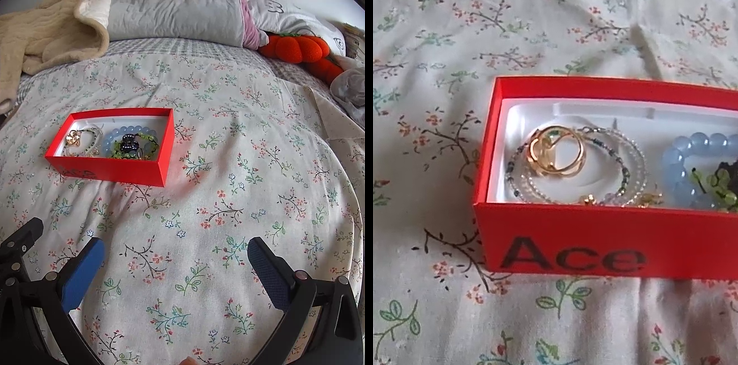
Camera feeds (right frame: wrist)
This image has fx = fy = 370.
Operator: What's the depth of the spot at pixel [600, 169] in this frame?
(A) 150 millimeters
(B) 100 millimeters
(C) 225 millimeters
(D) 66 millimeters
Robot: C
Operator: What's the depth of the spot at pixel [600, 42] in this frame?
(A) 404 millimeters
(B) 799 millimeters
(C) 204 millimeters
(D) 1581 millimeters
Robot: A
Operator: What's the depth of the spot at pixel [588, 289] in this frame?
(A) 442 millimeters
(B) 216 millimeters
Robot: B
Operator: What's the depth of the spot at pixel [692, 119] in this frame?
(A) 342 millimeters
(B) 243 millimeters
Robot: B
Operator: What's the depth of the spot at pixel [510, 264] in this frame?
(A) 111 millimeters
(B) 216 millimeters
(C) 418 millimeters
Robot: B
